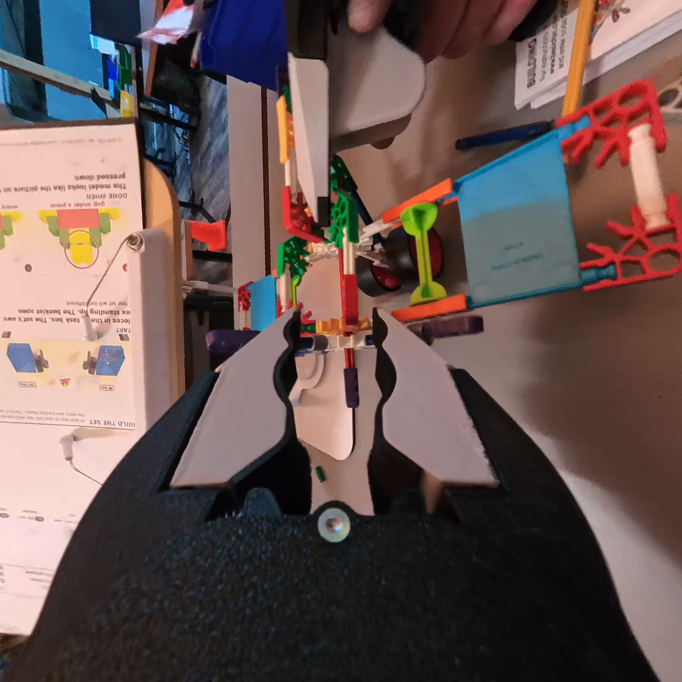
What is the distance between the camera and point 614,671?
37 mm

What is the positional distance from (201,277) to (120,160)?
4037mm

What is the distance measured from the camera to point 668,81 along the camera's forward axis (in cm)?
12.2

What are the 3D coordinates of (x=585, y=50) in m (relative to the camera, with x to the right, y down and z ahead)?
(0.113, -0.134, 0.132)

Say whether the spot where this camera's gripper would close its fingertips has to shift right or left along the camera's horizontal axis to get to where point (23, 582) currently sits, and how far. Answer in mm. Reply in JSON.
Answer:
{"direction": "left", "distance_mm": 284}

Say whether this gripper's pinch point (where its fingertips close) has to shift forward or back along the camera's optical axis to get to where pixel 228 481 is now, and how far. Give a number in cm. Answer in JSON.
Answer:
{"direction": "back", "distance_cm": 9.0}

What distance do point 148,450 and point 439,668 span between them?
0.07 meters

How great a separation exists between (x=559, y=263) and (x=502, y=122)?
0.14 m

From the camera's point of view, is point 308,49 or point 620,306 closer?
point 308,49

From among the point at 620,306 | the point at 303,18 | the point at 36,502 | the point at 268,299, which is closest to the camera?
the point at 303,18

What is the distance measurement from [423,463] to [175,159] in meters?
6.29

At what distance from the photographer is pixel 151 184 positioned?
0.715 ft

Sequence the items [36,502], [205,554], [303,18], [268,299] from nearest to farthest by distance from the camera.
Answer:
[205,554]
[303,18]
[268,299]
[36,502]

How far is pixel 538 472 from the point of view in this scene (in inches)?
2.50

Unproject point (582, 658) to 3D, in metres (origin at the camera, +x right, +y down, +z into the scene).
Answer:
(0.032, 0.042, 0.038)

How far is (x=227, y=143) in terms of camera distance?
9.589ft

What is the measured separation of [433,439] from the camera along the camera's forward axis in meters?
0.07

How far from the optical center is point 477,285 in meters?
0.11

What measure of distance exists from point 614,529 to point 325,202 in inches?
8.54

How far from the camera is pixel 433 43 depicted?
143 millimetres

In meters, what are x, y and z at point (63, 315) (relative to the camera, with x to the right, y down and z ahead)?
(-0.225, -0.021, 0.232)

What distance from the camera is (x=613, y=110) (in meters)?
0.09

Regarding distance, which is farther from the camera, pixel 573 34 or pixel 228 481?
pixel 573 34

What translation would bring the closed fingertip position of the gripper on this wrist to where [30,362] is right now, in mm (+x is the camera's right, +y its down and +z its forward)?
(-259, 33, 87)

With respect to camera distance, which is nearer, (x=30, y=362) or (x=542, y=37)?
(x=542, y=37)

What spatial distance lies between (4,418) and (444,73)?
1.457ft

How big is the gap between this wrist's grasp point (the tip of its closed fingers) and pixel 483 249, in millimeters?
71
